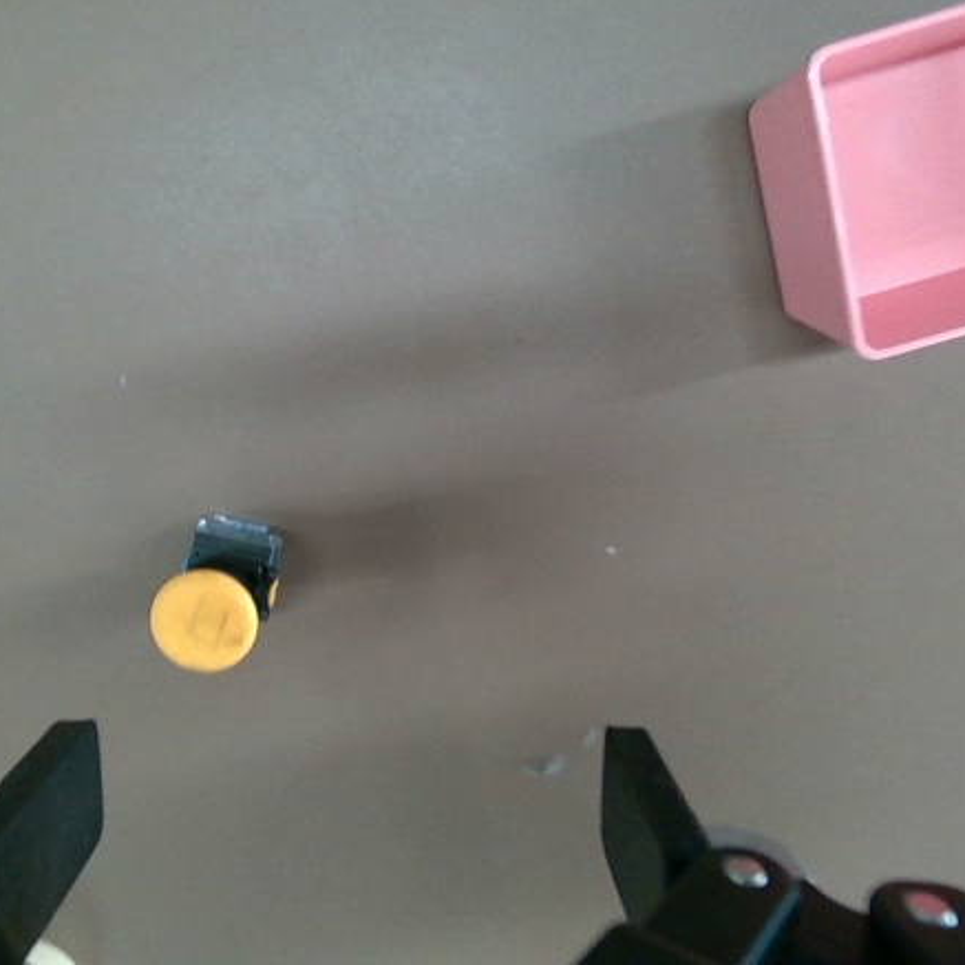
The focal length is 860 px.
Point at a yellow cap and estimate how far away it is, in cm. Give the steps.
Position in the image: (202, 610)
Endpoints: (166, 584), (241, 659)
Apparent size = √((241 − 166)² + (659 − 584)²) = 106 px
Physical size ≈ 3.9 cm
Distance from the camera = focal length × physical size / apparent size = 860 × 3.9 / 106 = 31.6 cm
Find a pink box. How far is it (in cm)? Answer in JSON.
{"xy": [937, 153], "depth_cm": 35.5}
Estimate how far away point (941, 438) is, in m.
0.384
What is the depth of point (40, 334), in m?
0.360
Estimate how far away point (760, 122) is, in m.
0.337
